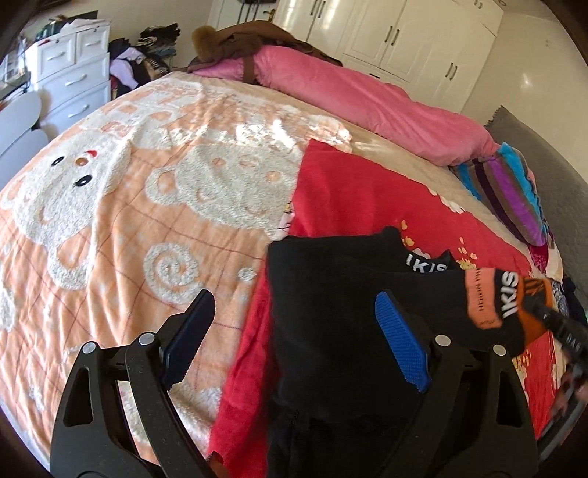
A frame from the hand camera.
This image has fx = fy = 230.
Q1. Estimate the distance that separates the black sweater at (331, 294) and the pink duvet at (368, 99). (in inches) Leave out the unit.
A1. 26.6

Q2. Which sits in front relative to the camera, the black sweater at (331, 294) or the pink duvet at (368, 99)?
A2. black sweater

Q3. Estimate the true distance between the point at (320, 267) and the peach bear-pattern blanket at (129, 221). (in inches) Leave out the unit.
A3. 8.7

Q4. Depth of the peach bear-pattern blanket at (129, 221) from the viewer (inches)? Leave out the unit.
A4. 8.4

